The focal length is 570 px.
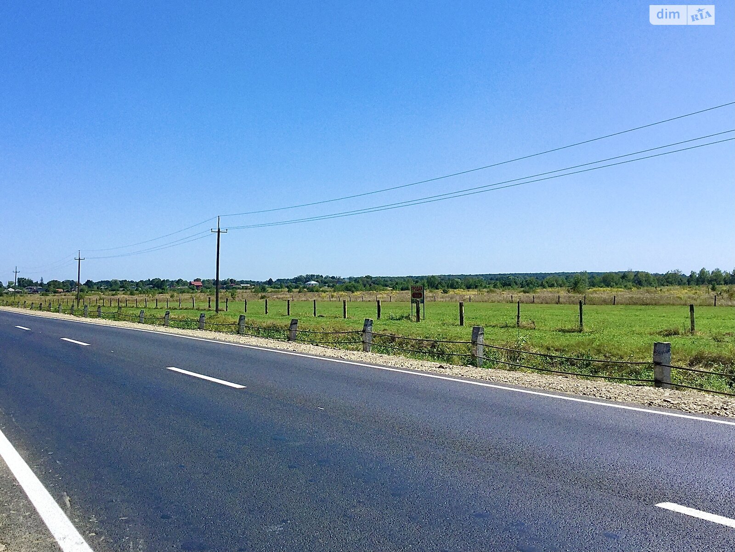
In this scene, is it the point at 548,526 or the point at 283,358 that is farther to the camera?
the point at 283,358

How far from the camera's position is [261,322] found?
30.3m

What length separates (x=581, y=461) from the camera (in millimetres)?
6121

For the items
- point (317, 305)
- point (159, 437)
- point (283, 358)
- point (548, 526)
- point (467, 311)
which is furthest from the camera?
point (317, 305)

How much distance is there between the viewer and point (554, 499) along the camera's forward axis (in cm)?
504

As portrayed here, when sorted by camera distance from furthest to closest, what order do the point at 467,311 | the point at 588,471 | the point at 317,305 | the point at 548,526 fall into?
1. the point at 317,305
2. the point at 467,311
3. the point at 588,471
4. the point at 548,526

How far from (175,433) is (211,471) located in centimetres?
176

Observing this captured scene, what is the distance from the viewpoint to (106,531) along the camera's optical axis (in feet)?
14.9

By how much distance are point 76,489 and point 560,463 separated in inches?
194

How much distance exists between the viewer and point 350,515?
4734mm

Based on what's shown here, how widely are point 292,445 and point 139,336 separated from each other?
726 inches

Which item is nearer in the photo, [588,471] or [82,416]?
[588,471]

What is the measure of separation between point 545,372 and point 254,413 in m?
7.88

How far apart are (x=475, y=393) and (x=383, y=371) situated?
10.2 feet

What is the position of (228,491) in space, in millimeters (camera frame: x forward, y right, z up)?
(5328, -1310, -2033)

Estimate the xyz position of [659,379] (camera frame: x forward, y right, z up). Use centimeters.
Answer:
(1080, 559, -198)

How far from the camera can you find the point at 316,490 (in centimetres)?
532

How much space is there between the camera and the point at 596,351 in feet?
57.4

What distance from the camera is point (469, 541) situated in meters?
4.23

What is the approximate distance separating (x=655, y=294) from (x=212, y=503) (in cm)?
6995

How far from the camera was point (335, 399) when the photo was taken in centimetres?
960

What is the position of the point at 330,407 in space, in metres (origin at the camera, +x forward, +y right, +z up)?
(8.95, -0.59, -2.08)

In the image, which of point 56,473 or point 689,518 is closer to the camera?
point 689,518
